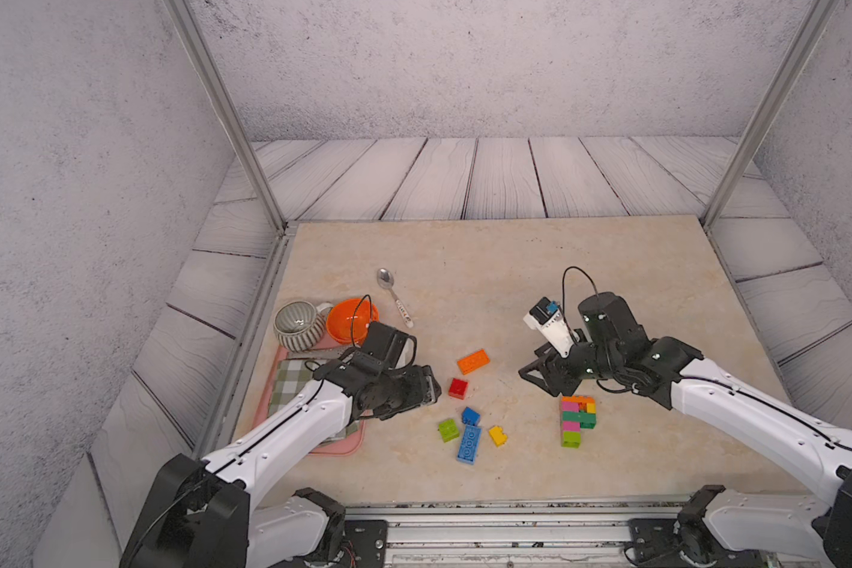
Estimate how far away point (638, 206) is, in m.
1.250
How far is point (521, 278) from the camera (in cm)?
112.2
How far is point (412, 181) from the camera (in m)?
1.176
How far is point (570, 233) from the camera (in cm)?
121.6
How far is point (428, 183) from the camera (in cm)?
117.6
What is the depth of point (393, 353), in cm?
69.9
